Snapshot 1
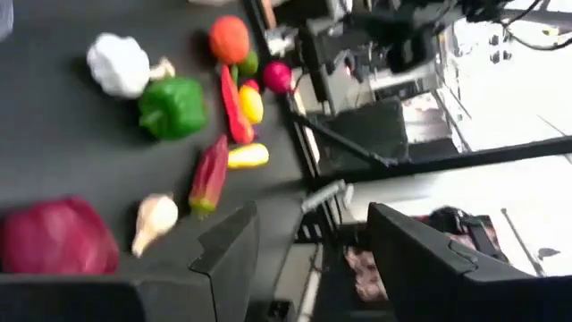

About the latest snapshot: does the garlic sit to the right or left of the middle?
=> Left.
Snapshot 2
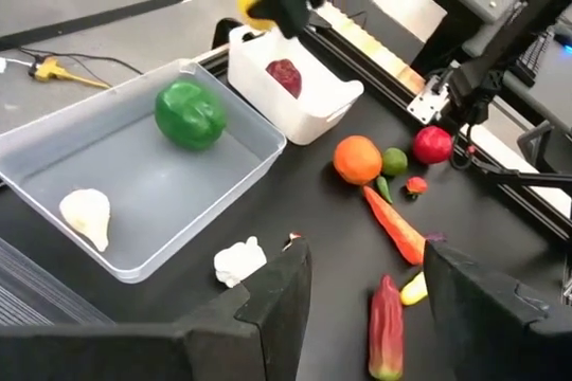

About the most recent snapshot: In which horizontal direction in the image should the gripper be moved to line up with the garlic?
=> Left.
